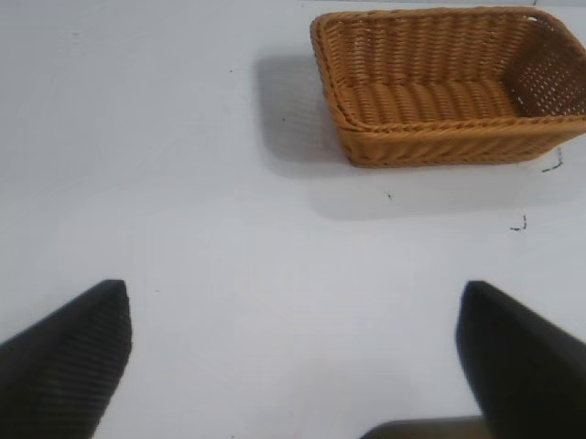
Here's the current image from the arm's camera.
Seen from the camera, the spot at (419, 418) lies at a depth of 313mm.
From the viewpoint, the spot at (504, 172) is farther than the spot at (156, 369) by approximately 127mm.
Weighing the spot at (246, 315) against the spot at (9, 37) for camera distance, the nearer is the spot at (246, 315).
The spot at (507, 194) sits 432mm from the camera.
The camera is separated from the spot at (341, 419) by 309mm.
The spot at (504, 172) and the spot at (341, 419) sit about 274mm from each other.
